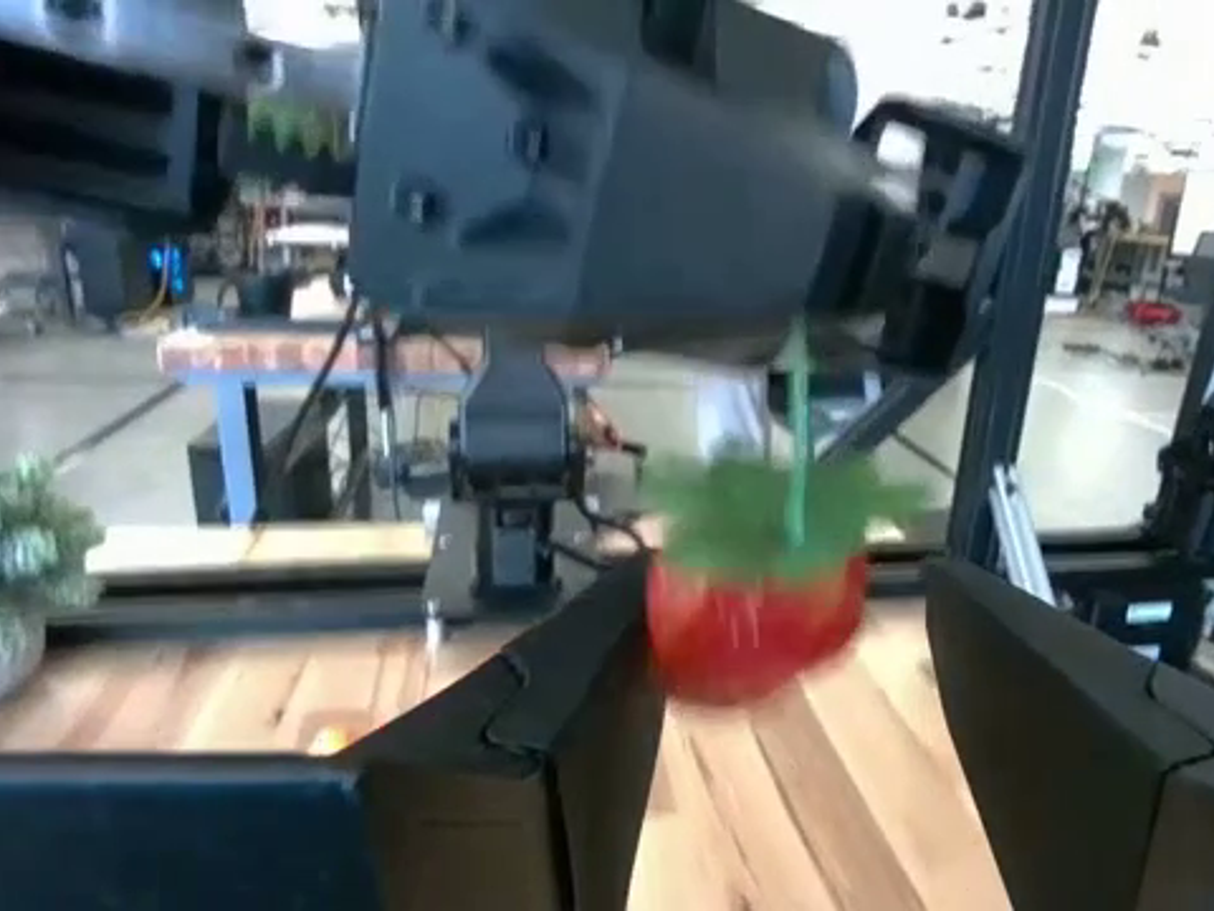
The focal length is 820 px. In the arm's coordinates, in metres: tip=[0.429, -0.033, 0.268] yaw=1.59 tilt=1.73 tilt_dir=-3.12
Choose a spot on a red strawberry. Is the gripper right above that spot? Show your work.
Red strawberry: at (754, 623)
Spot straight below the gripper: (803, 604)
Error right in the picture ~ -0.007 m
Error up in the picture ~ -0.014 m
Picture right, in the arm's axes = (cos(yaw), sin(yaw)) = (cos(1.59), sin(1.59)) = (-0.019, 1.000)
Picture up, in the arm's axes = (-sin(yaw), cos(yaw)) = (-1.000, -0.019)
Move = error right * picture right + error up * picture up = -0.007 * (-0.019, 1.000) + (-0.014) * (-1.000, -0.019) = (0.014, -0.007) m
Goal = tip + move = (0.429, -0.033) + (0.014, -0.007) = (0.443, -0.040) m
Distance to move = sqrt(0.014**2 + (-0.007)**2) = 0.016 m
Lined up (within 0.02 m)? 0.016 < 0.02, so yes
